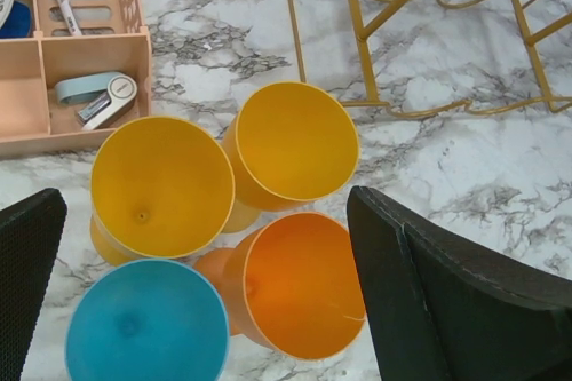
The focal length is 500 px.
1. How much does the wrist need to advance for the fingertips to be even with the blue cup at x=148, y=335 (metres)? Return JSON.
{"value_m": 0.033}
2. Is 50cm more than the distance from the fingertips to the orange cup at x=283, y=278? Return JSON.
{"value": true}
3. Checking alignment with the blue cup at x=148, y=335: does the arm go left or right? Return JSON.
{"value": "left"}
